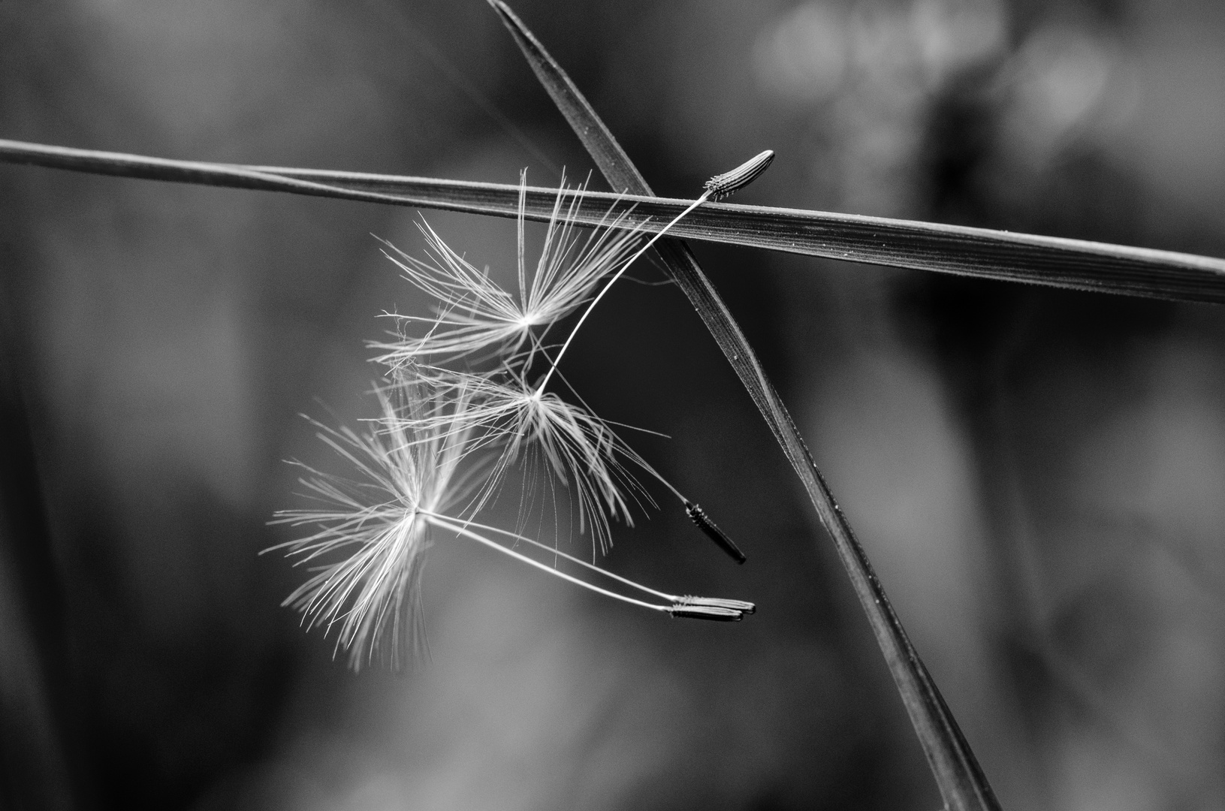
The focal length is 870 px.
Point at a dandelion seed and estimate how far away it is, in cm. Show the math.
Pixel: (408, 522)
Endpoints: (283, 511), (749, 607)
Size in pixels = sqrt((749 - 283)^2 + (607 - 511)^2) = 476 px
Real size ≈ 2.1 cm
Depth = focal length * real size / size in pixels = 870 * 2.1 / 476 = 3.8 cm
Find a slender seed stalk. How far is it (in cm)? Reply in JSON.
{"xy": [611, 282], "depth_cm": 3.1}
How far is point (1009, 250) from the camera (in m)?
0.029
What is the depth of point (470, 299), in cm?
3.7
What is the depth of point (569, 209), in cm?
3.2
